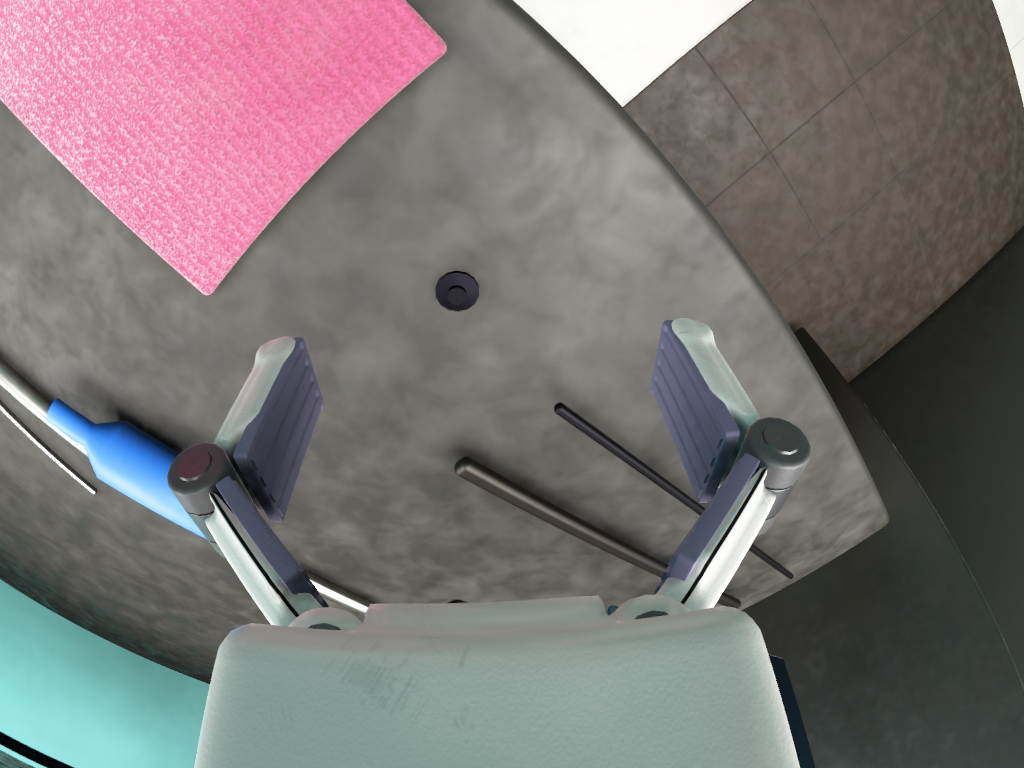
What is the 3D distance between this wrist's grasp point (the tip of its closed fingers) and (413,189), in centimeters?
17.3

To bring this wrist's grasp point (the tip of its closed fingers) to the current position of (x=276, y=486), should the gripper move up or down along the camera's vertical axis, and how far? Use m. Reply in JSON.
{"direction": "down", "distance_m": 0.030}

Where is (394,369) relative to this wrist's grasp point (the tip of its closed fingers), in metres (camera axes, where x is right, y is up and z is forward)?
(-0.075, 0.004, 0.210)

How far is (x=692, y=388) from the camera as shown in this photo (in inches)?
4.37

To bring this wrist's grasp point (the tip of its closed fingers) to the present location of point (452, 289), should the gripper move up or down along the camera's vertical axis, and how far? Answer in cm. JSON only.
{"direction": "up", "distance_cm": 5.2}

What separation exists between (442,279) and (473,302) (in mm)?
25

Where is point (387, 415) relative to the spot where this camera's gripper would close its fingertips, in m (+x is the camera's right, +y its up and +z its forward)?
(-0.088, -0.030, 0.238)

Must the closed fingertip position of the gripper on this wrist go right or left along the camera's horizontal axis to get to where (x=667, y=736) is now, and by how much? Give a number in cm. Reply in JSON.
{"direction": "right", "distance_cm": 2.4}

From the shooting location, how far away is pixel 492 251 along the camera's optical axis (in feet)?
0.97

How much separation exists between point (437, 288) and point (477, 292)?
0.083ft

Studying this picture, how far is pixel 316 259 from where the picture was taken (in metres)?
0.29

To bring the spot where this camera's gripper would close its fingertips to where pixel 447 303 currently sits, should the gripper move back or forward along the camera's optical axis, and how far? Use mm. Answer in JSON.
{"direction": "forward", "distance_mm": 175}

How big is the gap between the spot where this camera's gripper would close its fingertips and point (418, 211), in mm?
174

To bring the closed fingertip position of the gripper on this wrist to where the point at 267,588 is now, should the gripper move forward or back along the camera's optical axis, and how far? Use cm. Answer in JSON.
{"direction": "back", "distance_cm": 6.1}

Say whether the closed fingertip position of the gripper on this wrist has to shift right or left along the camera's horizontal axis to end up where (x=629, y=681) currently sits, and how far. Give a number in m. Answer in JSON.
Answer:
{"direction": "right", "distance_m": 0.021}

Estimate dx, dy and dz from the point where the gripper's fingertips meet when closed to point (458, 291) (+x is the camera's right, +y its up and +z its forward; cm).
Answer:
(-2.5, 5.0, 16.5)

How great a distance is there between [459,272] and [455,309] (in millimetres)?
26

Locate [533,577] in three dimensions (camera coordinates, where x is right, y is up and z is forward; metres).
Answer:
(0.025, -0.224, 0.549)

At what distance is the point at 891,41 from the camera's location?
724 mm

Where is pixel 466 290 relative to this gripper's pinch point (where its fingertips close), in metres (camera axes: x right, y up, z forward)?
(-0.021, 0.052, 0.170)
